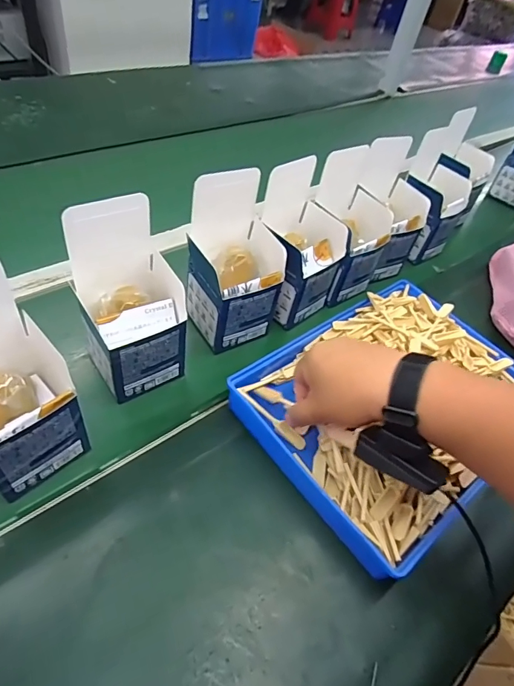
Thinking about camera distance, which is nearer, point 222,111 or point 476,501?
point 476,501

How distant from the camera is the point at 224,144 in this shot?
43.40 inches

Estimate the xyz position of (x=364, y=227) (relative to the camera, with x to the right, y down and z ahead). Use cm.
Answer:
(15.1, -16.2, 60.0)

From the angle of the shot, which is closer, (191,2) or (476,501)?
(476,501)

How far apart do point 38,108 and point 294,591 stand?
91.7 centimetres

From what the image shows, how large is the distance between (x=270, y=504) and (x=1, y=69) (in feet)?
7.298

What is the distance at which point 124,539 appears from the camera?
36.5cm

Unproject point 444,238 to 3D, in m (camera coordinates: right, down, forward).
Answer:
(0.305, -0.171, 0.697)

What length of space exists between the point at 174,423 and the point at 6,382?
0.191m

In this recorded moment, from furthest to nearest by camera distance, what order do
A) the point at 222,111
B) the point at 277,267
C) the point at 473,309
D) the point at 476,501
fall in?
the point at 222,111, the point at 473,309, the point at 277,267, the point at 476,501

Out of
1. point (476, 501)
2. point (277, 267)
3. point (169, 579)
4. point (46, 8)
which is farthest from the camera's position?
point (46, 8)

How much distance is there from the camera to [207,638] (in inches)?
13.04

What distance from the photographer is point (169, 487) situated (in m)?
0.395

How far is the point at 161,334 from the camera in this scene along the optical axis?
1.382ft

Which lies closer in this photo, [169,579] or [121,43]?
[169,579]

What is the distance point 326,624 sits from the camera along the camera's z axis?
0.348 m

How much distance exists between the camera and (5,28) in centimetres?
171.5

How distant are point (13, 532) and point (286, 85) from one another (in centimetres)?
122.6

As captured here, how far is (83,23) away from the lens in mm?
1848

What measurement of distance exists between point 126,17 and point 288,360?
86.88 inches

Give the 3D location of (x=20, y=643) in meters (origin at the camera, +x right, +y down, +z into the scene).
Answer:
(-0.173, 0.220, 0.314)

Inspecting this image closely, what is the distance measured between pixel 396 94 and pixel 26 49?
1554mm

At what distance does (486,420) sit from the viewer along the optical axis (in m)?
0.289
